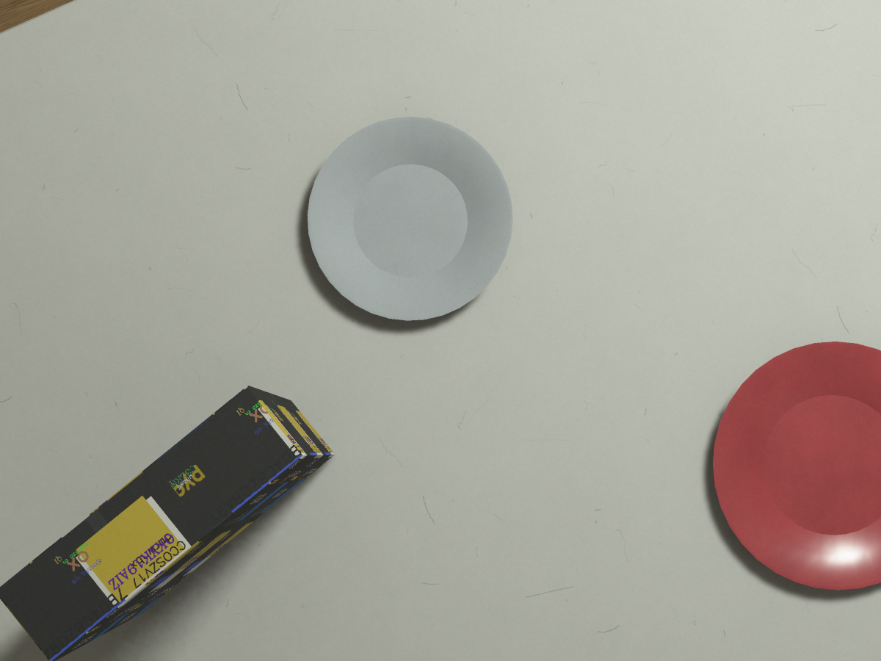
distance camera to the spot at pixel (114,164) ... 1.29 m
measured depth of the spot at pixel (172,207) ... 1.28 m
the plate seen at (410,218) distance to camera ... 1.28 m
